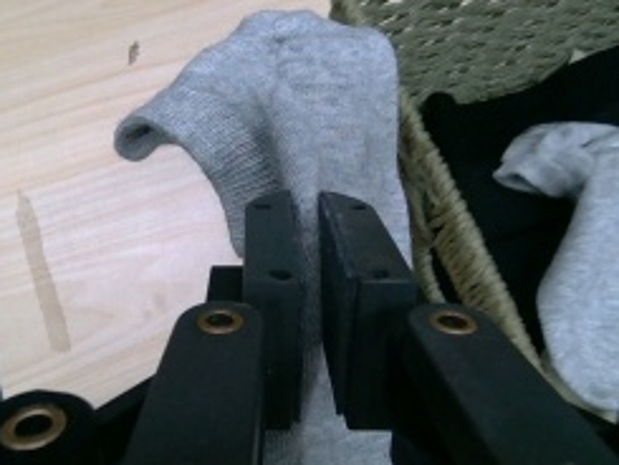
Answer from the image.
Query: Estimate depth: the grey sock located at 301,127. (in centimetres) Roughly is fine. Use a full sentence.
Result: The distance from the camera to the grey sock located at 301,127 comes out to 13 cm.
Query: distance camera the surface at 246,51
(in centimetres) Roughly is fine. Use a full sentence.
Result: Along the camera's viewing axis, the surface at 246,51 is 14 cm out.
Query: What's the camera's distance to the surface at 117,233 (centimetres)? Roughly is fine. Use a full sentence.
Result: Relative to the camera, the surface at 117,233 sits at a depth of 28 cm.
